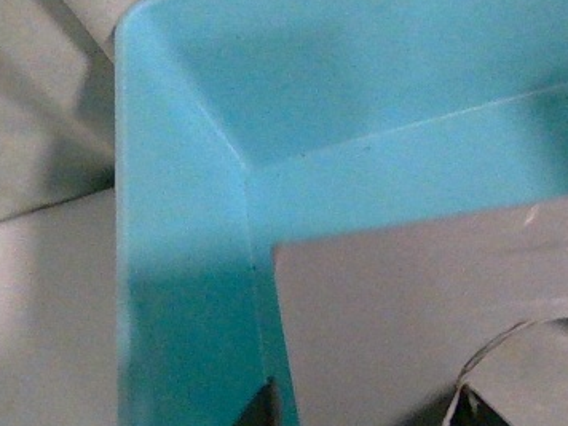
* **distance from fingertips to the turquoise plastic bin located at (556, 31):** 19 centimeters.
